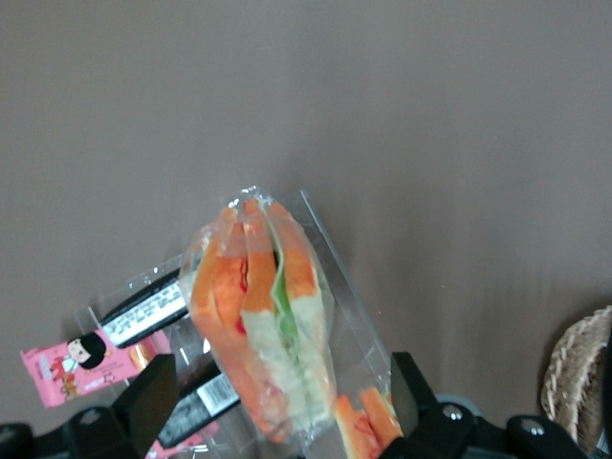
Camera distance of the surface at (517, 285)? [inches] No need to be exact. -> 16
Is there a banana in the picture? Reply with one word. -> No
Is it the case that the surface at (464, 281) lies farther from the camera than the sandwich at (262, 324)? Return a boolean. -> true
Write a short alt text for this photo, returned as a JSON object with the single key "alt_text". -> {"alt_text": "A robot gripper above packaged food on a plain grey surface, with a woven item at the right edge."}
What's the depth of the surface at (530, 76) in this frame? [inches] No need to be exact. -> 16
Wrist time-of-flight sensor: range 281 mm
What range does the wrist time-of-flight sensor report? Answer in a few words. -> 281 mm
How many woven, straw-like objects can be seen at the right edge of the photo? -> Just one
